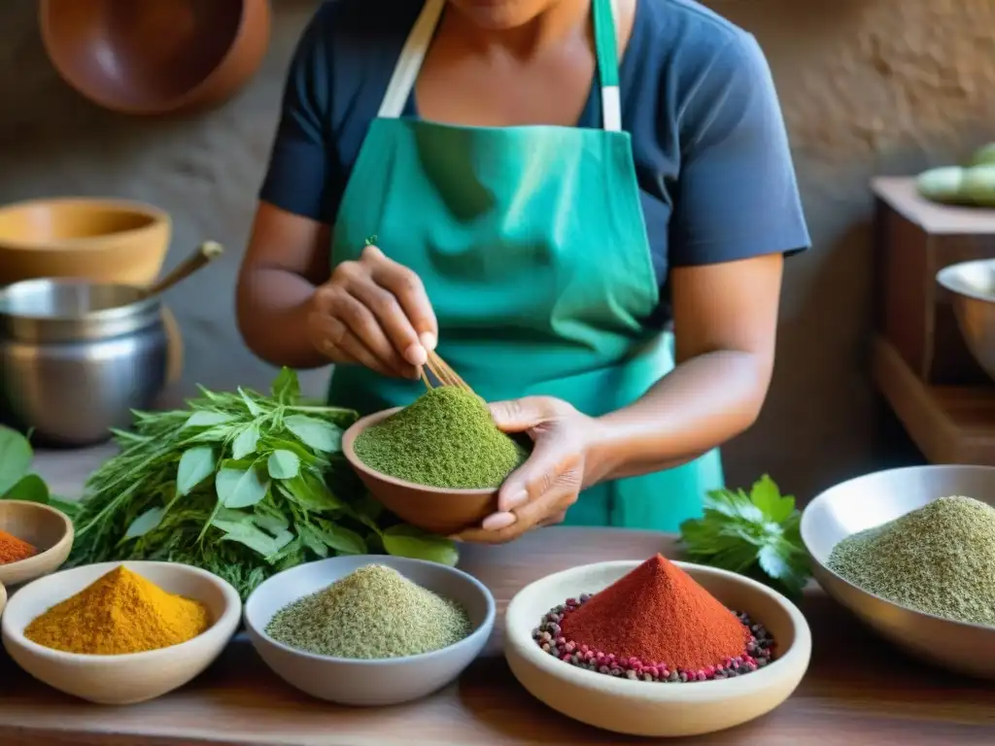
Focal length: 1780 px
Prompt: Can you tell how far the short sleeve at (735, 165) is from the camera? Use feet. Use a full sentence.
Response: From where the picture was taken, the short sleeve at (735, 165) is about 5.2 feet away.

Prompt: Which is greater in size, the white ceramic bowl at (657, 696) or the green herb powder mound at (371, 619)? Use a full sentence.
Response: In actual size, the bigger of the green herb powder mound at (371, 619) and the white ceramic bowl at (657, 696) is the white ceramic bowl.

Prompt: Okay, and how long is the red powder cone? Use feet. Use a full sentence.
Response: The estimated length of the red powder cone is 0.4 feet.

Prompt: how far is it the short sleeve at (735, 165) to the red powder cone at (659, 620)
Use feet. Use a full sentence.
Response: The actual distance between the short sleeve at (735, 165) and the red powder cone at (659, 620) is close to 1.8 feet.

